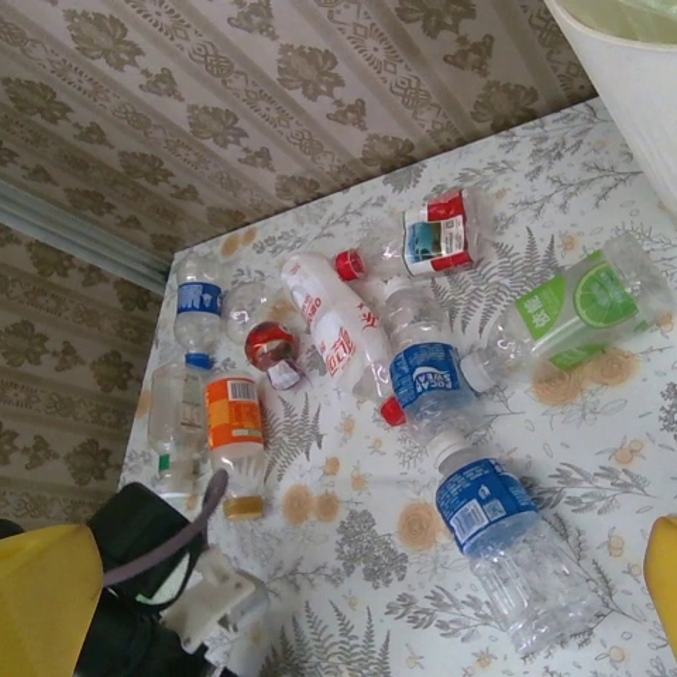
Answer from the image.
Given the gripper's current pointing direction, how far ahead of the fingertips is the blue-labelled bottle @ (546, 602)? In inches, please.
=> 8.1 in
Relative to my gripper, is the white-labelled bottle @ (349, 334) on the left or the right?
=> left
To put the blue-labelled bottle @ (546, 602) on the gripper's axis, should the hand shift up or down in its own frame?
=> down
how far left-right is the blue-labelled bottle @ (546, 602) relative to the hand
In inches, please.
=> 5.1 in to the right
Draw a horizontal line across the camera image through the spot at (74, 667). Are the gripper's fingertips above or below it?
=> above
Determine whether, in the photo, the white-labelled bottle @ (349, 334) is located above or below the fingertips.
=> above
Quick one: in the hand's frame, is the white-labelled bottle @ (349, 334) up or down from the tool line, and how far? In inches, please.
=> 6.0 in down
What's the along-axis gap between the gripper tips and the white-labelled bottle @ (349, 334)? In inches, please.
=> 16.5 in
